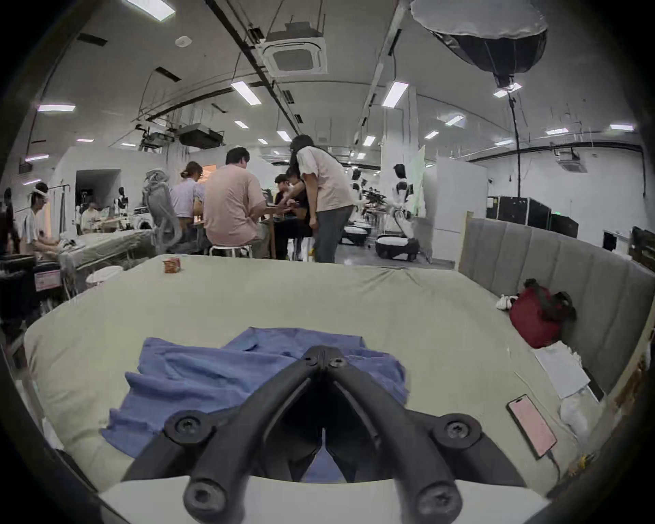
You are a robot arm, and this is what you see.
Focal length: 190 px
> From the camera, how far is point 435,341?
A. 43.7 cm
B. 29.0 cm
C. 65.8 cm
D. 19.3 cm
A. 43.7 cm
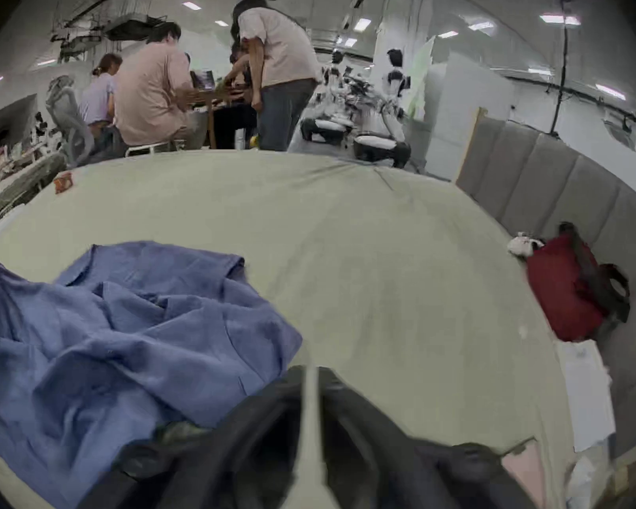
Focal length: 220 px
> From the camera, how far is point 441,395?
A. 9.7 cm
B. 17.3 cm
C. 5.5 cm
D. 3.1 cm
B. 17.3 cm
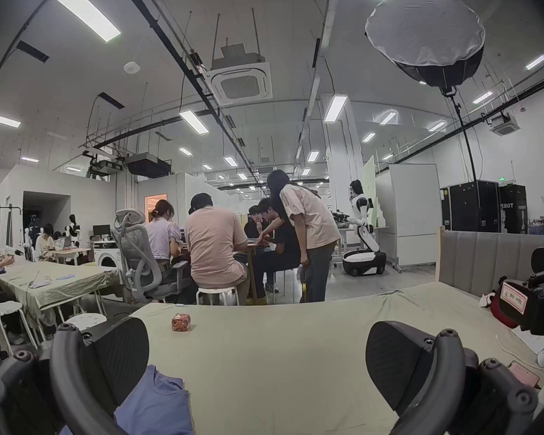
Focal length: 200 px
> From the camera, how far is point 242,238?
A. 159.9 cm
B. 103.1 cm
A. 159.9 cm
